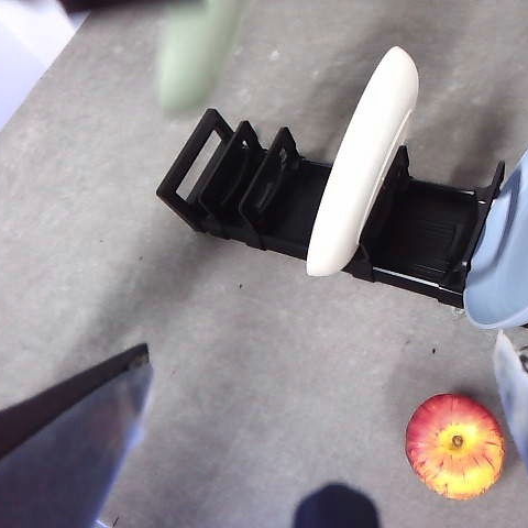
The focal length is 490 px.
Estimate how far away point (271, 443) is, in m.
0.45
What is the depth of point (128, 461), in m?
0.48
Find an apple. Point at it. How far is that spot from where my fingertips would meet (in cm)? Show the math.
Where the fingertips would meet: at (328, 358), depth ≈ 13.4 cm
Apple: at (455, 451), depth ≈ 34.2 cm
Forward = object depth − fingertip depth = 34.2 − 13.4 = 20.8 cm
Right of the fingertips ≈ 8.7 cm
Down from the fingertips ≈ 10.4 cm
Distance = √(forward² + right² + down²) = √(20.8² + 8.7² + 10.4²) = 24.8 cm
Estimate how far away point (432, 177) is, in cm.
52.2
